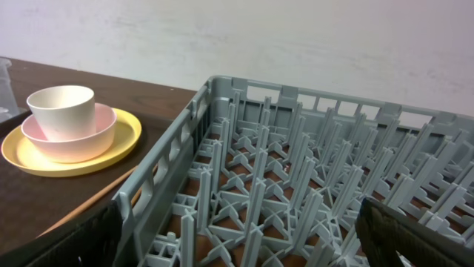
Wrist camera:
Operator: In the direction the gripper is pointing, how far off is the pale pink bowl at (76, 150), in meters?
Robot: 0.211 m.
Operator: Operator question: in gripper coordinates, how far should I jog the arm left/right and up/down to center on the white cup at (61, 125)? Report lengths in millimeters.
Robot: Left by 224 mm, then down by 48 mm.
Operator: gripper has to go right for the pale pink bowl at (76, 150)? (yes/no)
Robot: No.
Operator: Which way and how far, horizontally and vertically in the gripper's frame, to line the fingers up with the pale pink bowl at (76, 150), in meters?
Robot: Left by 0.216 m, then down by 0.086 m.
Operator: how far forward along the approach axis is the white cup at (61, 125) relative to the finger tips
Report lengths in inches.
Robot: 8.2 in.
